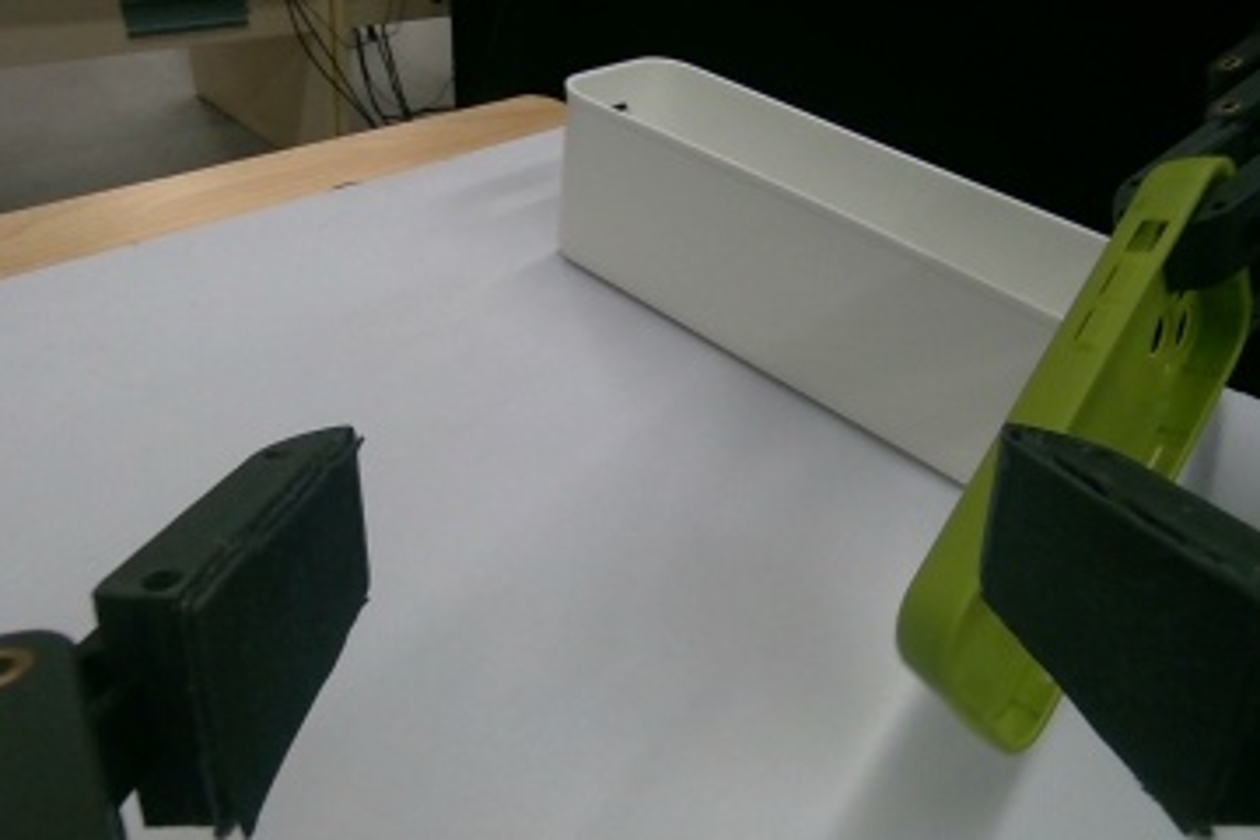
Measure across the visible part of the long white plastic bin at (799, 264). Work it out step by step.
Physical size ~ 12.7 cm
Edge pixels: (739, 356), (850, 134)
Size in pixels = sqrt((850 - 739)**2 + (356 - 134)**2) = 248 px
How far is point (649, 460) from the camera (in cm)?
32.3
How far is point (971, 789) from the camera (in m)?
0.24
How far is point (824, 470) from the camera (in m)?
0.34
